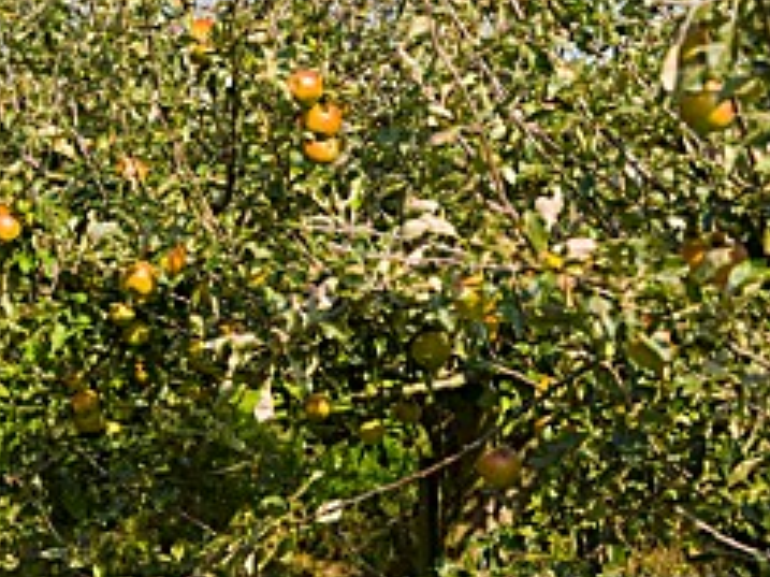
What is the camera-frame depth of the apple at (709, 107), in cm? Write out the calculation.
Opposite edges: (680, 116), (733, 102)
Actual size parallel to the image plane ≈ 6.3 cm
Size in pixels = √((733 - 680)² + (116 - 102)²) = 55 px
Focal length ≈ 1670 px
Distance = focal length × actual size / size in pixels = 1670 × 6.3 / 55 = 191.3 cm
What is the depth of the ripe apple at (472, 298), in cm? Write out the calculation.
Opposite edges: (476, 274), (476, 322)
Actual size parallel to the image plane ≈ 6.4 cm
Size in pixels = 322 - 274 = 48 px
Distance = focal length × actual size / size in pixels = 1670 × 6.4 / 48 = 222.7 cm
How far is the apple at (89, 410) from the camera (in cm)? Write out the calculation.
Opposite edges: (83, 388), (92, 433)
Actual size parallel to the image plane ≈ 10.8 cm
Size in pixels = √((92 - 83)² + (433 - 388)²) = 46 px
Distance = focal length × actual size / size in pixels = 1670 × 10.8 / 46 = 392.1 cm
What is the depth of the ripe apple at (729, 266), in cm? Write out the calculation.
Opposite edges: (727, 243), (727, 289)
Actual size parallel to the image plane ≈ 5.6 cm
Size in pixels = 289 - 243 = 46 px
Distance = focal length × actual size / size in pixels = 1670 × 5.6 / 46 = 203.3 cm
